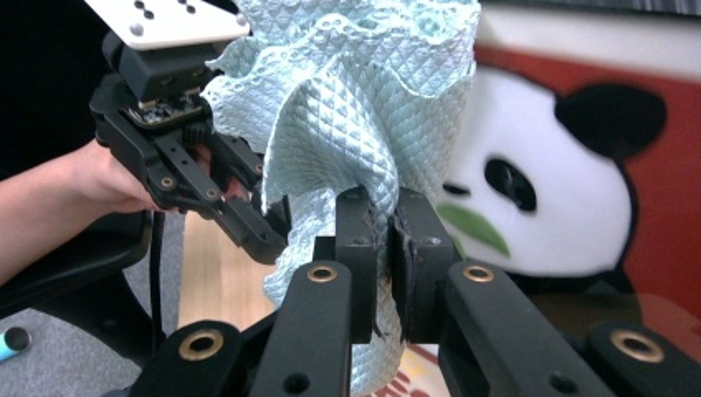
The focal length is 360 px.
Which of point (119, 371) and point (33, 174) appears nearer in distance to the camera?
point (33, 174)

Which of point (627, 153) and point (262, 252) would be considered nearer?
point (627, 153)

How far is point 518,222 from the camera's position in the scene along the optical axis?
102 millimetres

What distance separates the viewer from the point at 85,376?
3.329 ft

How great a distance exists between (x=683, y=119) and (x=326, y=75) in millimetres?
72

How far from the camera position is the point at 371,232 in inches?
3.05

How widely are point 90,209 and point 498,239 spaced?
0.291 meters

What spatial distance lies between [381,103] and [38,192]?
0.294m

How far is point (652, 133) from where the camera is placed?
7.3 cm

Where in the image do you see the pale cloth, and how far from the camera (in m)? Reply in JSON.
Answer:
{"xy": [356, 100], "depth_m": 0.083}

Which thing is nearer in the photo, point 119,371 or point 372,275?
point 372,275

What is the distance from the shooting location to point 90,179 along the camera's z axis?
0.778 ft

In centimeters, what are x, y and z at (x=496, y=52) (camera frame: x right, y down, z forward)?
(3.4, -3.4, 8.2)

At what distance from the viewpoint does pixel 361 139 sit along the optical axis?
84 mm

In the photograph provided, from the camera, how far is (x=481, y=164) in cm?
9.9

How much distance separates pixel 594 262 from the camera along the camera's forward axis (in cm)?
9.5

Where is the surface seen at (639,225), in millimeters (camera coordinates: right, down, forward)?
(68, 6, 83)

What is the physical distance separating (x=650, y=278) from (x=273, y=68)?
4.16 inches
